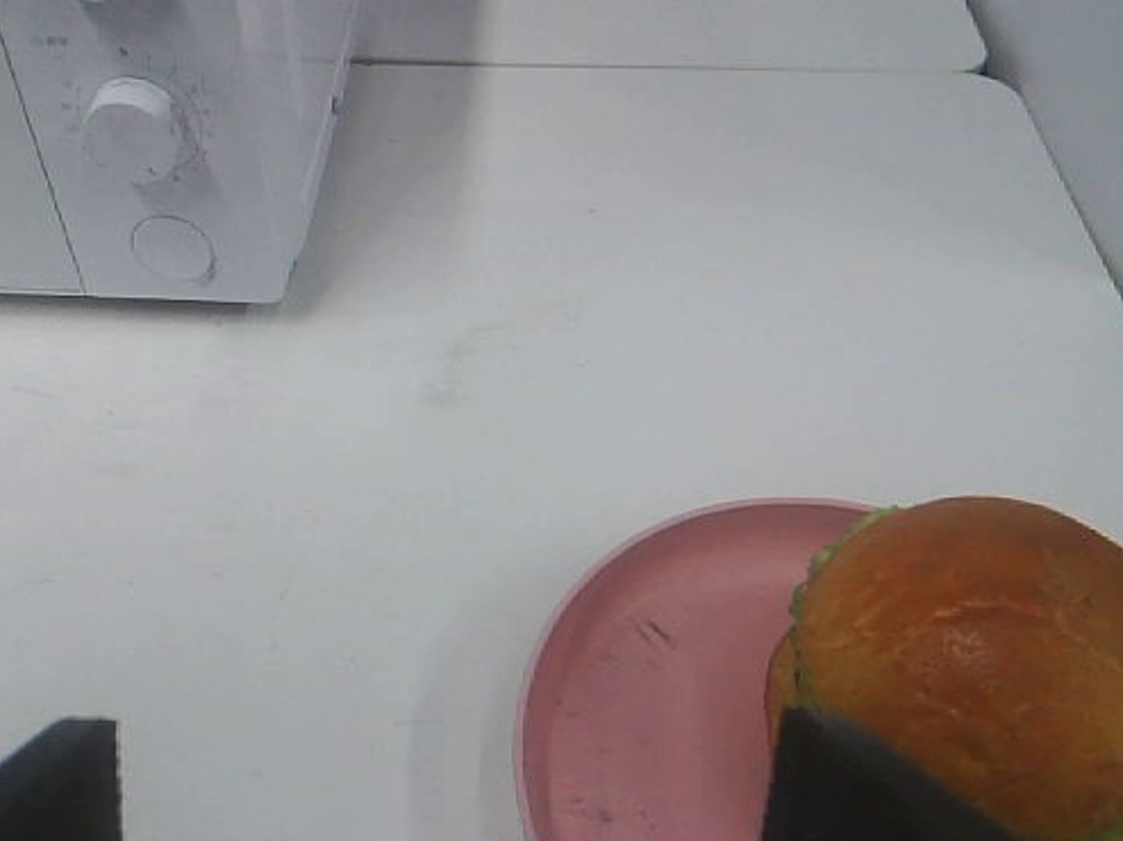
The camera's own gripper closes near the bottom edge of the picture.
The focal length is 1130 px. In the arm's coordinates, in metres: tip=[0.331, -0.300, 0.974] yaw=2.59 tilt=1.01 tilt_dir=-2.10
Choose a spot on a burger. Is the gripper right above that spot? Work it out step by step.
Burger: at (992, 648)
Spot straight below the gripper: below the image
Gap right in the image ≈ 0.141 m
Gap up in the image ≈ 0.097 m
Image right, in the arm's axes = (cos(yaw), sin(yaw)) = (cos(2.59), sin(2.59)) = (-0.852, 0.524)
Image up, in the arm's axes = (-sin(yaw), cos(yaw)) = (-0.524, -0.852)
Move = gap right × image right + gap up × image up = 0.141 × (-0.852, 0.524) + 0.097 × (-0.524, -0.852) = (-0.171, -0.009) m
Goal = tip + move = (0.331, -0.300) + (-0.171, -0.009) = (0.160, -0.309) m
Length of the move = √((-0.171)² + (-0.009)²) = 0.171 m
Lined up (within 0.02 m)? 0.171 ≥ 0.02, so no
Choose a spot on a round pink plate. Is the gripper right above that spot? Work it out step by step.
Round pink plate: at (646, 748)
Spot straight below the gripper: below the image
Gap right in the image ≈ 0.069 m
Gap up in the image ≈ 0.115 m
Image right, in the arm's axes = (cos(yaw), sin(yaw)) = (cos(2.59), sin(2.59)) = (-0.852, 0.524)
Image up, in the arm's axes = (-sin(yaw), cos(yaw)) = (-0.524, -0.852)
Move = gap right × image right + gap up × image up = 0.069 × (-0.852, 0.524) + 0.115 × (-0.524, -0.852) = (-0.119, -0.062) m
Goal = tip + move = (0.331, -0.300) + (-0.119, -0.062) = (0.212, -0.362) m
Length of the move = √((-0.119)² + (-0.062)²) = 0.134 m
Lined up (within 0.02 m)? 0.134 ≥ 0.02, so no
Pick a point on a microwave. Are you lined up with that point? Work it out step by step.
Microwave: at (10, 137)
Spot straight below the gripper: below the image
Gap right in the image ≈ -0.174 m
Gap up in the image ≈ 0.352 m
Image right, in the arm's axes = (cos(yaw), sin(yaw)) = (cos(2.59), sin(2.59)) = (-0.852, 0.524)
Image up, in the arm's axes = (-sin(yaw), cos(yaw)) = (-0.524, -0.852)
Move = gap right × image right + gap up × image up = -0.174 × (-0.852, 0.524) + 0.352 × (-0.524, -0.852) = (-0.036, -0.391) m
Goal = tip + move = (0.331, -0.300) + (-0.036, -0.391) = (0.295, -0.691) m
Length of the move = √((-0.036)² + (-0.391)²) = 0.393 m
Lined up (within 0.02 m)? 0.393 ≥ 0.02, so no
